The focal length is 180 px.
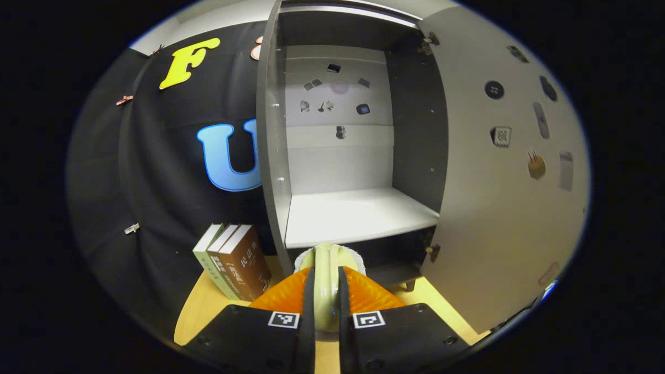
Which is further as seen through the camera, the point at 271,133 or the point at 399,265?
the point at 399,265

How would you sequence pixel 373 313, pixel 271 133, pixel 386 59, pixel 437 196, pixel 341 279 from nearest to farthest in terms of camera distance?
pixel 373 313
pixel 341 279
pixel 271 133
pixel 437 196
pixel 386 59

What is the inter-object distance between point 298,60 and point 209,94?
37.6 centimetres

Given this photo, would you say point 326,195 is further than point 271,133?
Yes

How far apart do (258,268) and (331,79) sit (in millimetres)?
746

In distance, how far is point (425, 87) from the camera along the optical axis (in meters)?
0.339

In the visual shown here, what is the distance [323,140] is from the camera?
1.759 feet

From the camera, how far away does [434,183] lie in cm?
38.2

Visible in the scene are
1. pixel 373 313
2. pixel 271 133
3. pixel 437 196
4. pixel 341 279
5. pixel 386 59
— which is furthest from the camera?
pixel 386 59

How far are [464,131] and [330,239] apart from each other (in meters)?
0.347

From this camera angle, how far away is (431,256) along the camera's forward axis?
0.364 meters

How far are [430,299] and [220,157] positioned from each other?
37.52 inches

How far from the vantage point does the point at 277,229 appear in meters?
0.279

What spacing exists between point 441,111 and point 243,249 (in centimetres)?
63.5

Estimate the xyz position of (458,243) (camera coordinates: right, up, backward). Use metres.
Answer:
(0.266, -0.135, -0.281)

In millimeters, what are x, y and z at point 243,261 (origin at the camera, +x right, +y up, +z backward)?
(-240, -234, -396)

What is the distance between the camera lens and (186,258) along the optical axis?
61.7 centimetres

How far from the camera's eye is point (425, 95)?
351 mm

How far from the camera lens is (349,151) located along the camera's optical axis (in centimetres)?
56.0

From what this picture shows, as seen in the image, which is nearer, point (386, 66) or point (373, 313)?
point (373, 313)

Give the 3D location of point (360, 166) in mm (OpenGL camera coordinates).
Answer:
(94, 79, -581)

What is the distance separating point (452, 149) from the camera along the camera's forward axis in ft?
0.968

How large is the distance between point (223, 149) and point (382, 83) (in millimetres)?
650
